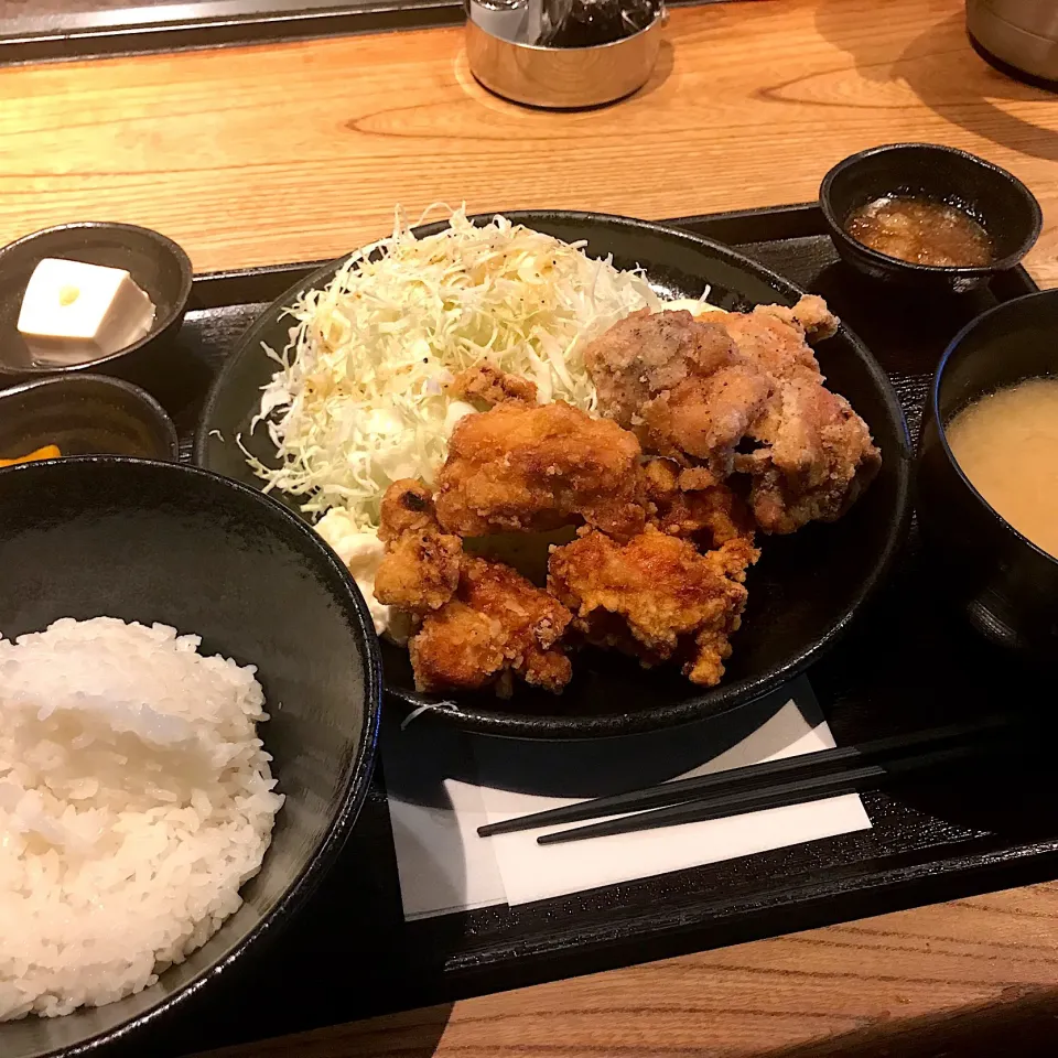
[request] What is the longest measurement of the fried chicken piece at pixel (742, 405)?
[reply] 112 mm
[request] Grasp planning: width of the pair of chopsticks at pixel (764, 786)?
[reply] 16 mm
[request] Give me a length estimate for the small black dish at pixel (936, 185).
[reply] 105 mm
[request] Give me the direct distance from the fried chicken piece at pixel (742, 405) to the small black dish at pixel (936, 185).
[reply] 228 mm
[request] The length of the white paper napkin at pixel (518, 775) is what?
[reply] 160 mm
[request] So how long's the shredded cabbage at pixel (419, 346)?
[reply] 173 mm
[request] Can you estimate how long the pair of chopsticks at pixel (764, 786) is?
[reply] 188 mm
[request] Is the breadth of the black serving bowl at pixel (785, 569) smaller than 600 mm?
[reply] yes
